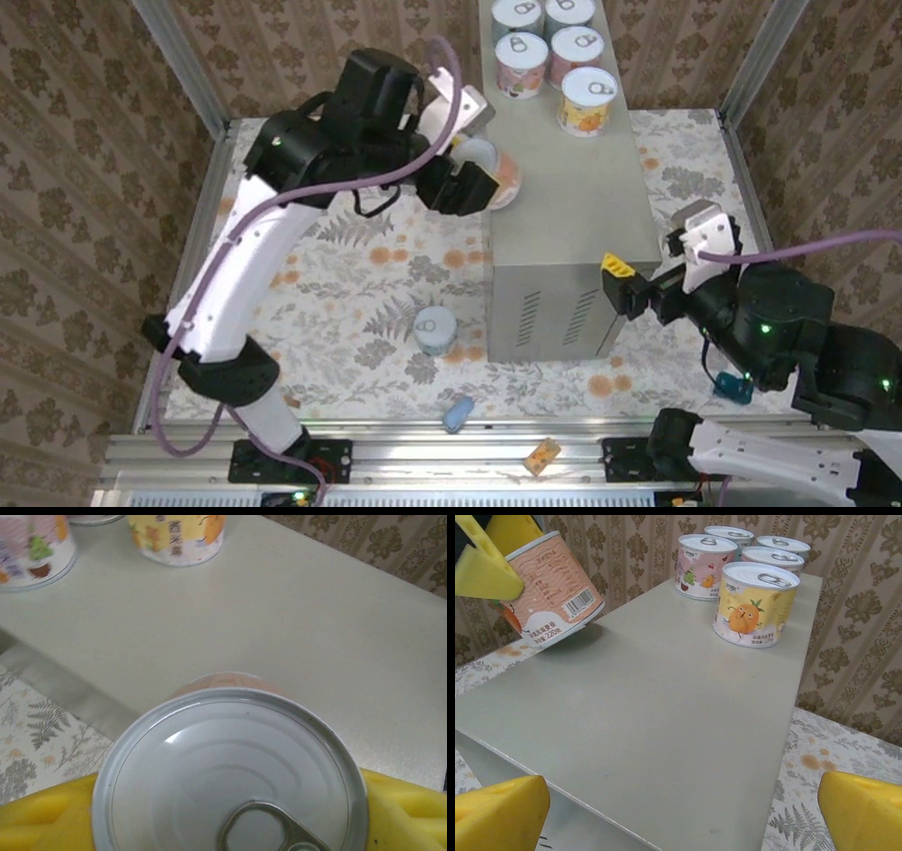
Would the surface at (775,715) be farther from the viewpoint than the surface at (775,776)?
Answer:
Yes.
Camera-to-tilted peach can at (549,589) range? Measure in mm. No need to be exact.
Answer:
Roughly 193 millimeters.
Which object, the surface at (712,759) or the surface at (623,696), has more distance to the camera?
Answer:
The surface at (623,696).
